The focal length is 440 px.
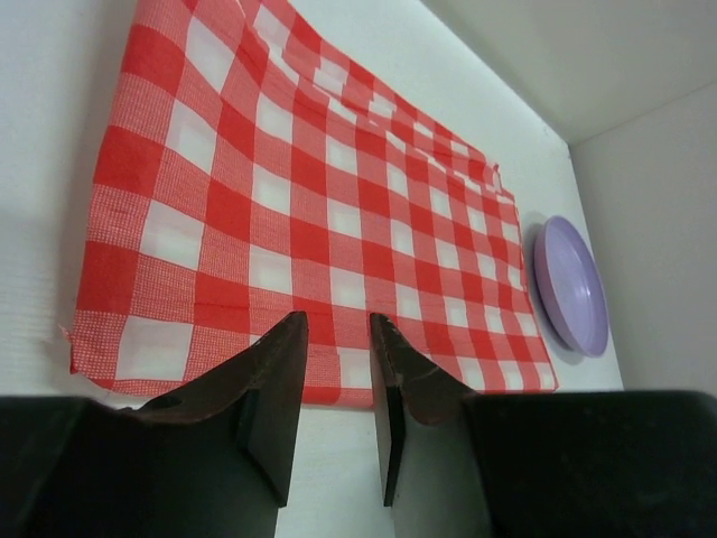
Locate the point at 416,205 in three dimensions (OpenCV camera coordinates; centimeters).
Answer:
(5.0, -6.3, 39.8)

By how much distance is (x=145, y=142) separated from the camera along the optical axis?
205mm

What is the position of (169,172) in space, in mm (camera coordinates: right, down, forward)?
(-94, -50, 213)

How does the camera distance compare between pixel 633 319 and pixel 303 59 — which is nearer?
pixel 303 59

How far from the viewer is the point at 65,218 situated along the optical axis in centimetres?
20.3

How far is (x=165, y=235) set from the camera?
0.681 ft

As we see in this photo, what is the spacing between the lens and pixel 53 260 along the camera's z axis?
195mm

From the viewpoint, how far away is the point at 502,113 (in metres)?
0.63

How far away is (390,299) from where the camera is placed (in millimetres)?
332

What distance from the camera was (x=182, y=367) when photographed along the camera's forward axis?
0.20 meters

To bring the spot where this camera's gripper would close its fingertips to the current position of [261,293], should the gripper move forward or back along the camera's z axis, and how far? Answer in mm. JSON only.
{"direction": "forward", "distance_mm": 100}

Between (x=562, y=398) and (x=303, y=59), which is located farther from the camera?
(x=303, y=59)

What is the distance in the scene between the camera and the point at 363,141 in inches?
14.44

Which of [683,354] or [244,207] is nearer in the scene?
[244,207]

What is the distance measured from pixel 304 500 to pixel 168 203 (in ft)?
0.58

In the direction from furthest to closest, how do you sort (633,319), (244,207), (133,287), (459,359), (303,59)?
(633,319)
(459,359)
(303,59)
(244,207)
(133,287)

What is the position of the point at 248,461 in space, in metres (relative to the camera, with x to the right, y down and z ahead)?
(-0.020, 0.033, 0.078)

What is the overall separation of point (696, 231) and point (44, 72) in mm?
856

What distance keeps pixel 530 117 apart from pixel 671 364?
1.507ft

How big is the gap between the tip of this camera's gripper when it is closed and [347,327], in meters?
0.14

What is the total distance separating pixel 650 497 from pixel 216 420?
0.172 ft

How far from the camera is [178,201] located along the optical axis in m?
0.22

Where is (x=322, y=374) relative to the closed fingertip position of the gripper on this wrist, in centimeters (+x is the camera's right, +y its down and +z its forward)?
(-1.8, 4.3, 11.1)

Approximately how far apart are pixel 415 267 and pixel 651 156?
0.66 metres

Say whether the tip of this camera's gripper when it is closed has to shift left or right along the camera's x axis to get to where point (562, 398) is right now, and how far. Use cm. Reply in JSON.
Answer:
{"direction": "right", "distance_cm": 2.2}

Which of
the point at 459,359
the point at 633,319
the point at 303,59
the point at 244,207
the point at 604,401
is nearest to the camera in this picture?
the point at 604,401
